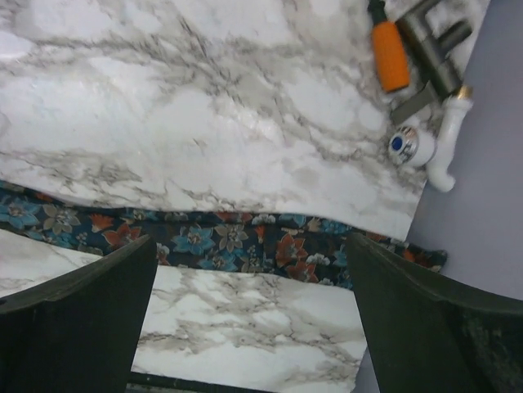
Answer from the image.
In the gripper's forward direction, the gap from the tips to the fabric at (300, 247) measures 9.5 centimetres.
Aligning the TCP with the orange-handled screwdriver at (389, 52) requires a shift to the right.
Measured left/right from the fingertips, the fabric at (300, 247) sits 4.5 centimetres right.
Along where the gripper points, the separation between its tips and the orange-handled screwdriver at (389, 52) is 22.0 centimetres.
